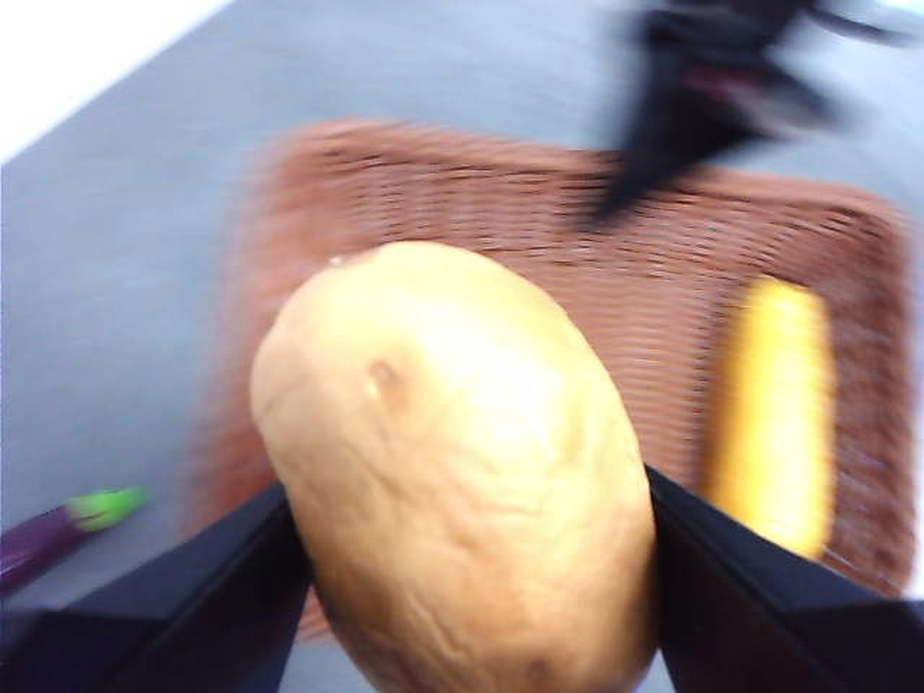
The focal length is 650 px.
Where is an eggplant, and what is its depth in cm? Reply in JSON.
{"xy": [58, 527], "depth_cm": 41.6}
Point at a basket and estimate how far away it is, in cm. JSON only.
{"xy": [477, 202], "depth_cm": 32.9}
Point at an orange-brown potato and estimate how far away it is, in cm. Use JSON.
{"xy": [455, 435], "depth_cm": 8.4}
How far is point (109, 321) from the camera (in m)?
0.522
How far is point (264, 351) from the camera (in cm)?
9.9
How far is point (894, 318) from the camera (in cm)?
29.6
